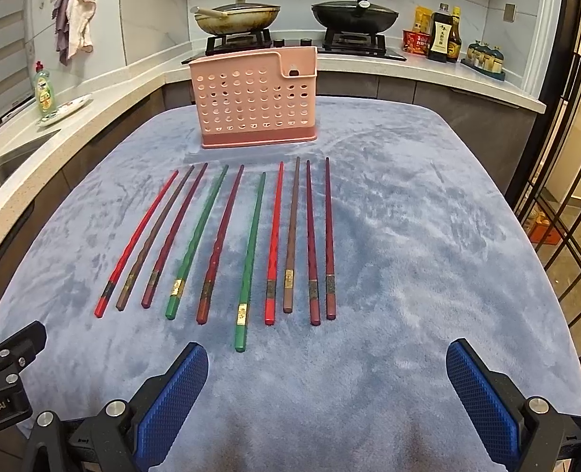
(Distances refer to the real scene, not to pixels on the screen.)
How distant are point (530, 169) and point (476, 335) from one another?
1.16 metres

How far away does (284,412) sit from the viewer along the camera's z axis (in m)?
0.17

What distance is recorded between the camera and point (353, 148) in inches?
16.25

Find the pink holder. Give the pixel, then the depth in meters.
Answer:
(255,100), 0.395 meters

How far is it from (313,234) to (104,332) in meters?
0.22

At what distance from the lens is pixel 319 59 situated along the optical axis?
2.454 feet

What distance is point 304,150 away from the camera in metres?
0.41

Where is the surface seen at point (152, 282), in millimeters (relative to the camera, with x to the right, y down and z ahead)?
(-130, 40, 252)

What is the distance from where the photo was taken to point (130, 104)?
64.0 cm

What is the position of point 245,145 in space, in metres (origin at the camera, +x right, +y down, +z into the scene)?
(-0.072, -0.140, 0.440)

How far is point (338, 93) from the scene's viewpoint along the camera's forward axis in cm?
82.8

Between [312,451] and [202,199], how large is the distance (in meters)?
0.29

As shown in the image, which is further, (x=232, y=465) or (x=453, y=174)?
(x=453, y=174)

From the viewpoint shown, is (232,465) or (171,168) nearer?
(232,465)

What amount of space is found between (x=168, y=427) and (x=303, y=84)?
41.7 cm

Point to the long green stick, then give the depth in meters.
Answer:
(248, 266), 0.256 meters

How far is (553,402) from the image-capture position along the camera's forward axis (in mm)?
132

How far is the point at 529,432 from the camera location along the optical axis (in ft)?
0.15
